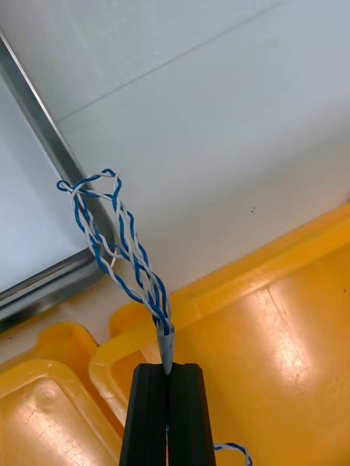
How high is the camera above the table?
248 mm.
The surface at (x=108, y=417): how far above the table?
66 mm.
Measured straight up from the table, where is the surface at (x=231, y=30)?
0 mm.
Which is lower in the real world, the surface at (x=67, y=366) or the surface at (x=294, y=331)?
The surface at (x=294, y=331).
